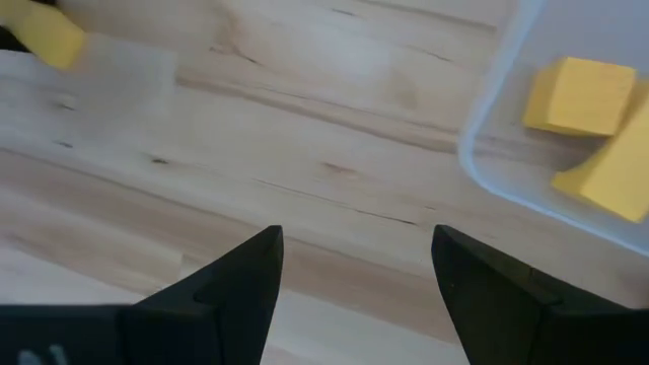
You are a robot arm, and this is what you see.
What's the left-right and up-down distance between where the gripper is pointing and the small yellow block at <582, 87>?
Options: left: 10.1 cm, then up: 4.6 cm | right: 10.1 cm, then down: 4.6 cm | right: 10.1 cm, then up: 4.6 cm | left: 10.1 cm, then down: 4.6 cm
=> right: 10.1 cm, then up: 4.6 cm
How far in the gripper's pointing direction does the small yellow block at <582, 87> lie beyond the fingertips?
Options: 39.9 cm | 10.6 cm | 20.6 cm | 5.5 cm
=> 5.5 cm
